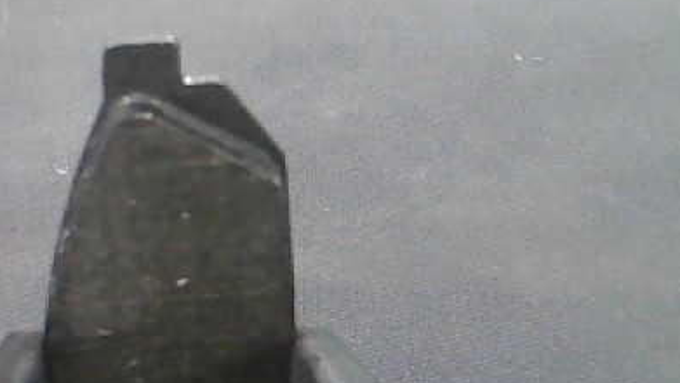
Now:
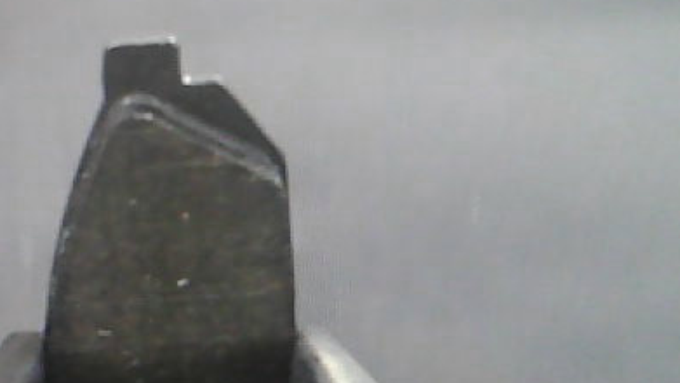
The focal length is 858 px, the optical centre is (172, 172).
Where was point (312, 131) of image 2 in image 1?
[340, 0]
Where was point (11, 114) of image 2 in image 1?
[25, 33]
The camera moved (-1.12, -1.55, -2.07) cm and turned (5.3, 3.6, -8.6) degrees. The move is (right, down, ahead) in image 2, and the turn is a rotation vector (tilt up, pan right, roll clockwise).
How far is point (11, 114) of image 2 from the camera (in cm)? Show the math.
Same point in image 1: (25, 33)
Lens distortion: small
Without the rotation = (25, 33) rotated by (-5.3, -3.6, 8.6) degrees = (-12, 88)
Parallax in y = 88 - 114 = -26 px
Pixels from centre = 88 - 172 = -84 px
Depth = (focal length · move down - pixels from centre · move ahead) / parallax = (858 · (-1.55) - (-84) · (-2.07)) / (-26) = (-1329.9 - 173.88) / (-26) = -1503.78 / (-26) = 57.8 cm
